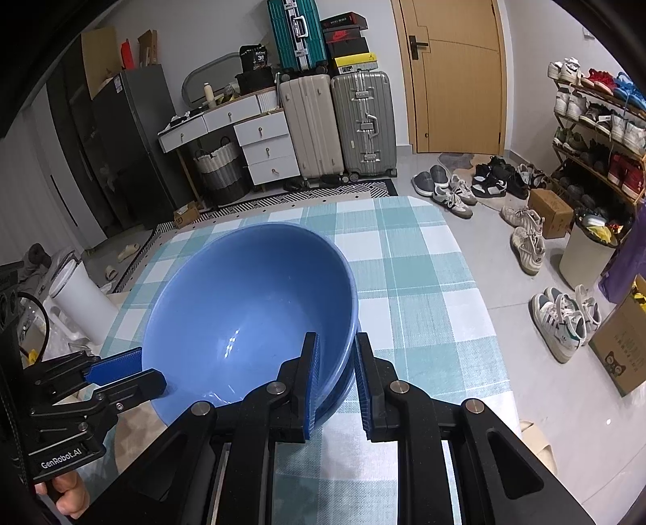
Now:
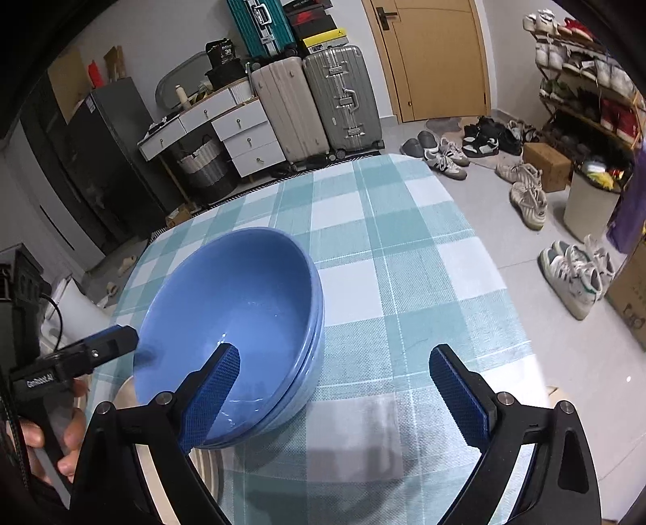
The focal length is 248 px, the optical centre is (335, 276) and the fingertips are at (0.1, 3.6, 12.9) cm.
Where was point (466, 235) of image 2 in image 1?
[468, 285]
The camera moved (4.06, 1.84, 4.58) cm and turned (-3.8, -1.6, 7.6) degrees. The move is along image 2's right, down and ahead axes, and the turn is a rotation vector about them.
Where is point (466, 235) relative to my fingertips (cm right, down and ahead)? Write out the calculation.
Same point in image 1: (468, 285)
Lens distortion: too large to triangulate
Depth ≈ 28.3 cm
Right of the camera ≈ 16.9 cm
Down from the camera ≈ -5.4 cm
From the fingertips = (right, down, depth) − fingertips = (16.9, -5.4, 28.3) − (0.1, 3.6, 12.9) = (16.8, -9.0, 15.4) cm
Is that point where the fingertips would close? no
